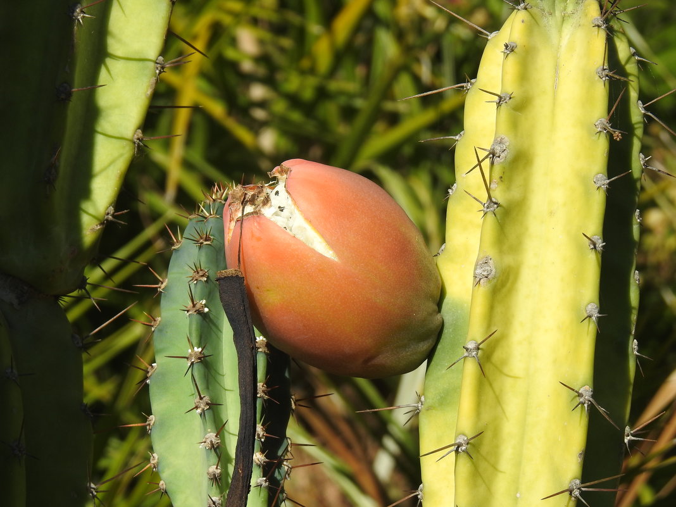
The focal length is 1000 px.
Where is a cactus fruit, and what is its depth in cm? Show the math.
Position in the image: (335, 270)
Endpoints: (254, 185), (420, 361)
Apparent size = √((420 − 254)² + (361 − 185)²) = 242 px
Real size ≈ 6.3 cm
Depth = focal length × real size / apparent size = 1000 × 6.3 / 242 = 26.0 cm
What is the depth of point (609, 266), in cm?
29.4
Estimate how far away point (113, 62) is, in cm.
30.6
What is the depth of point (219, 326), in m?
0.294
